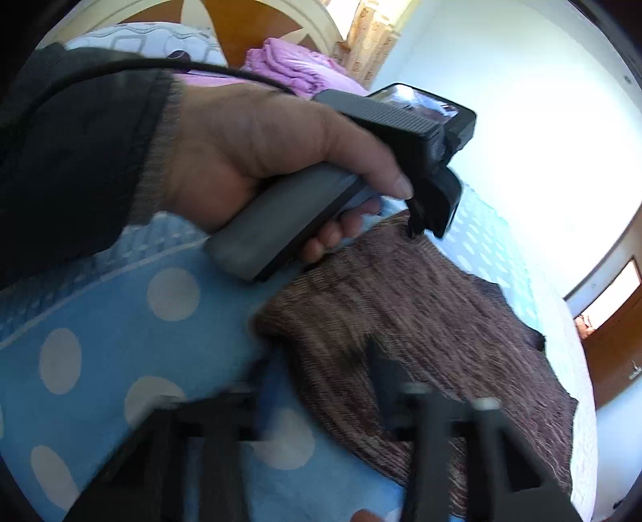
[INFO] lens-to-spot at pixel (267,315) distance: 12.1 cm
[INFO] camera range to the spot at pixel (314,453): 9.0 cm
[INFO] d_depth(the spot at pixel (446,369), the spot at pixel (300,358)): 3.9 cm
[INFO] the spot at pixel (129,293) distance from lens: 9.5 cm
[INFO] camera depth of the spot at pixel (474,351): 18.2 cm
